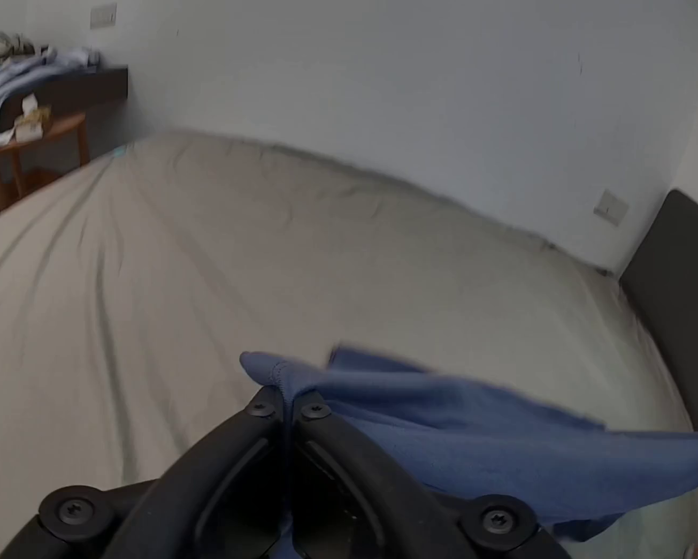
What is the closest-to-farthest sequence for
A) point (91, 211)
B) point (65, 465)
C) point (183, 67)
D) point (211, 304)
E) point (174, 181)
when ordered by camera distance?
1. point (65, 465)
2. point (211, 304)
3. point (91, 211)
4. point (174, 181)
5. point (183, 67)

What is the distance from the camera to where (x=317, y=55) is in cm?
78.0

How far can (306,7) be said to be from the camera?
2.233ft

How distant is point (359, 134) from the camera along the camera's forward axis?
93.2 centimetres

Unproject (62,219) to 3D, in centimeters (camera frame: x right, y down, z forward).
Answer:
(-58.6, -11.5, 42.8)

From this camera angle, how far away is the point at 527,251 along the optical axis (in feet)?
3.000

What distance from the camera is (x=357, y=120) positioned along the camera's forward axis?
2.964ft

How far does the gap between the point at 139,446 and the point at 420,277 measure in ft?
1.843

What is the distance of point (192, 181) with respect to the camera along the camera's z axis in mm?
673

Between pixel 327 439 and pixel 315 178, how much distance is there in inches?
33.70

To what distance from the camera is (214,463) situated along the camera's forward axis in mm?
61

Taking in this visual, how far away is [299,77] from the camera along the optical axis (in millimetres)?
830

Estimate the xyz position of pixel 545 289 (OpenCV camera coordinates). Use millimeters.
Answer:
(559, 39, 760)

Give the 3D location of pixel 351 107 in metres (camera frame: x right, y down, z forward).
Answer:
(0.026, -0.547, 0.881)

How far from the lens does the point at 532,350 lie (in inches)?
21.79

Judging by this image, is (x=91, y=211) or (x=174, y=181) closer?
(x=91, y=211)

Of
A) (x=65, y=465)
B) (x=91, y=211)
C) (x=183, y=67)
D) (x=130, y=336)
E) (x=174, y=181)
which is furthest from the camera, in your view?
(x=183, y=67)

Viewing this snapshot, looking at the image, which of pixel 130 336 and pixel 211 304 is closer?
pixel 130 336

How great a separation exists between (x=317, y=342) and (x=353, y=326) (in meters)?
0.070

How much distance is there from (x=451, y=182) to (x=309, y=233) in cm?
61.2

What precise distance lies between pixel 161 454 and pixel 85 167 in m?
0.813

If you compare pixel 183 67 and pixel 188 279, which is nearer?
pixel 188 279

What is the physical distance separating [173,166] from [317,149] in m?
0.491
